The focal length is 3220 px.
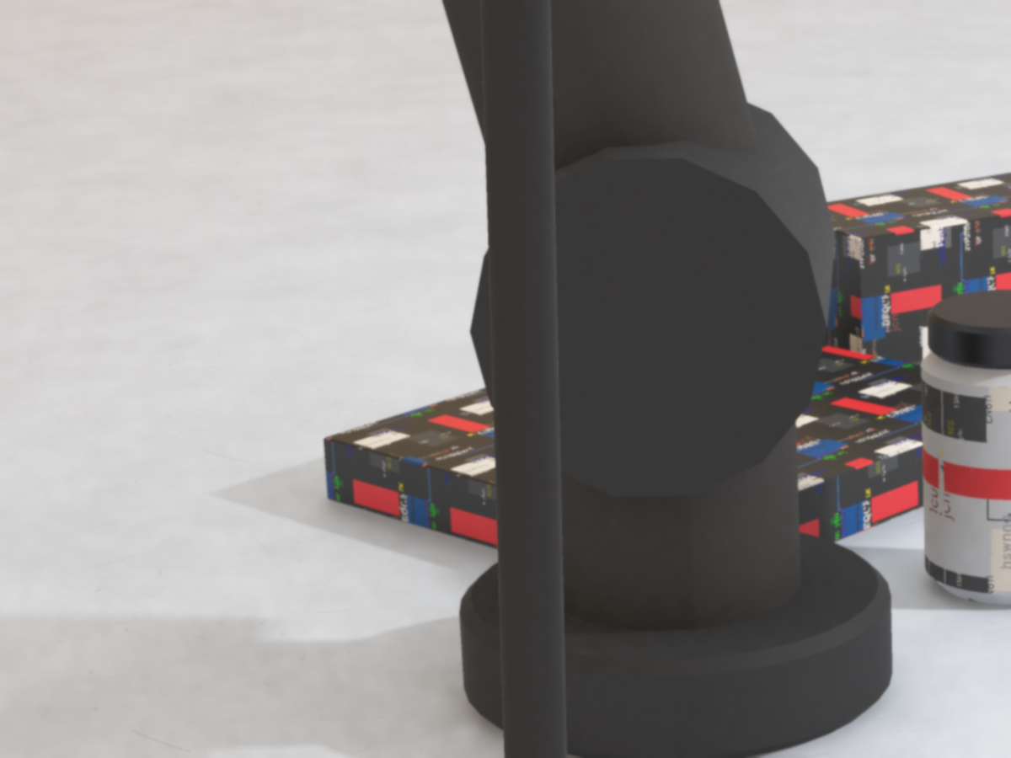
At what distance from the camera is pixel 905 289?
54.21 inches

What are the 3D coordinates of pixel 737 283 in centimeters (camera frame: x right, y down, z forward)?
(7.1, -2.9, 98.1)

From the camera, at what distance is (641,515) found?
1024mm

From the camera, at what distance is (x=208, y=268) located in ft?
5.537

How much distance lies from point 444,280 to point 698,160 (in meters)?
0.664

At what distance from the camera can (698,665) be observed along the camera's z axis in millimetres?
1007

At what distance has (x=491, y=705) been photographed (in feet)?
3.435

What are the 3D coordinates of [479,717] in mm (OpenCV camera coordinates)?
(-8, 112, 1064)

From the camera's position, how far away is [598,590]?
1040 mm

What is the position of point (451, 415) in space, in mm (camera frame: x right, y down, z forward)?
(-22, 15, 1310)

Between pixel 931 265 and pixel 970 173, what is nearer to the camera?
pixel 931 265

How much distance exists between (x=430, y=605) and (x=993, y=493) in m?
0.207

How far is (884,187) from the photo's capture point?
1.786 metres

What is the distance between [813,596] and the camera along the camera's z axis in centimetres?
105.7

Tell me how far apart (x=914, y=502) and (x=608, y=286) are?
0.296 meters

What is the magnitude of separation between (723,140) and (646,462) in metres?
0.104

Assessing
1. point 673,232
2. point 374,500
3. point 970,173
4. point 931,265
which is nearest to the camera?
point 673,232

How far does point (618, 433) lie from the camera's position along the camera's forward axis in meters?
0.999

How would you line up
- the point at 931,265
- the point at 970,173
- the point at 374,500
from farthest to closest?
the point at 970,173 → the point at 931,265 → the point at 374,500

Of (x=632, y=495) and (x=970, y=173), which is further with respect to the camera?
(x=970, y=173)

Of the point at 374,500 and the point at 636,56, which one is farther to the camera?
the point at 374,500

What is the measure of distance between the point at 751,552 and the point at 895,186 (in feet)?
2.565

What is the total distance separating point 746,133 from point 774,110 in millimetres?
997
